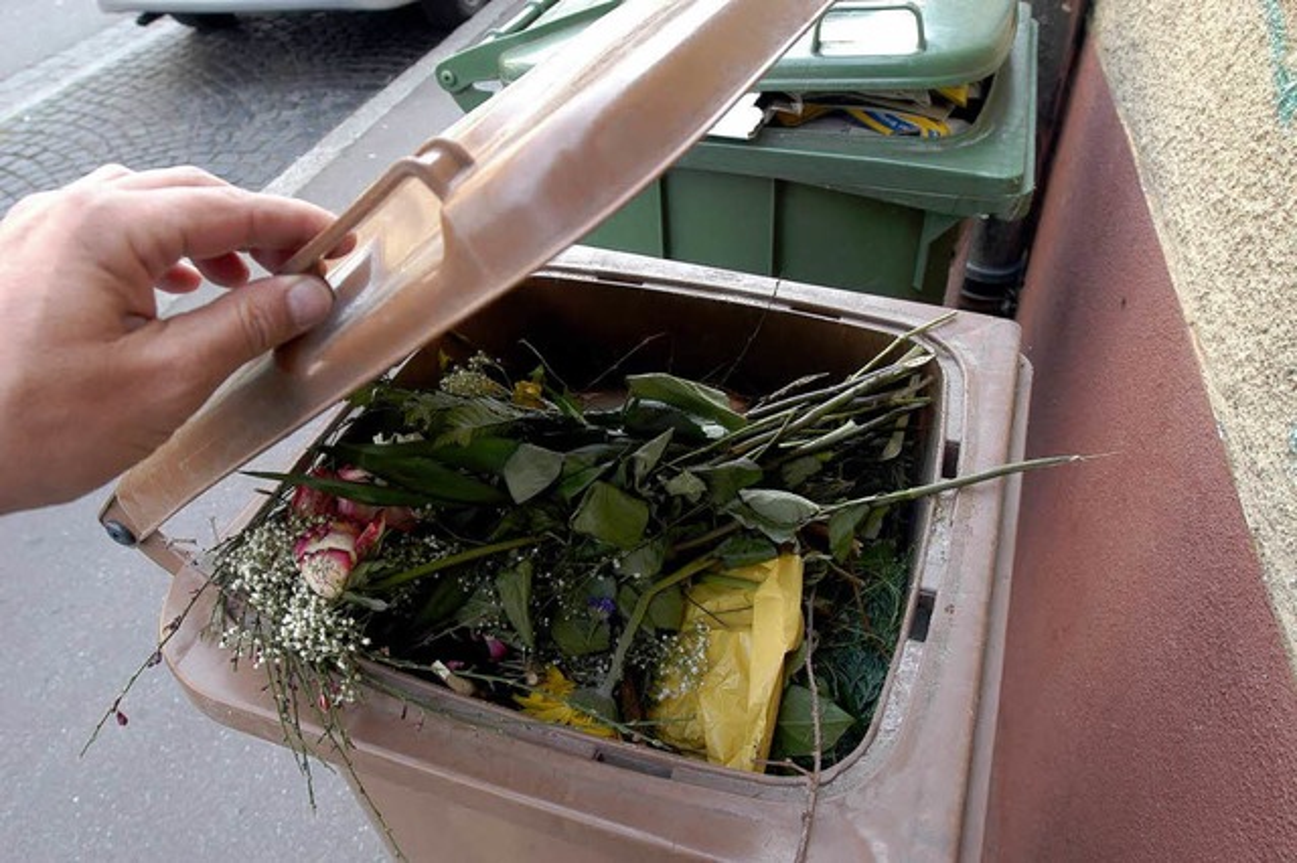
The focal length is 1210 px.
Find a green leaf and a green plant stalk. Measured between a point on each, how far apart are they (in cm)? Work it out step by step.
Green leaf: pixel (434, 450), depth: about 85.5 cm
Green plant stalk: pixel (951, 483), depth: about 82.6 cm
Offset in the image plane: about 35.9 cm
Depth offset = 85.5 - 82.6 = 2.9 cm
Total distance = sqrt(offset in the image plane^2 + depth offset^2) = sqrt(35.9^2 + 2.9^2) = 36.0 cm
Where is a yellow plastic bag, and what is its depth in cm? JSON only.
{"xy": [734, 663], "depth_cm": 83.7}
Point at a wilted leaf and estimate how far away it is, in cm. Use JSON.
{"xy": [347, 489], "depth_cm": 82.3}
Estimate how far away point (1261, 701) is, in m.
0.74
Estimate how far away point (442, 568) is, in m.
0.86
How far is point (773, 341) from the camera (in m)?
1.03
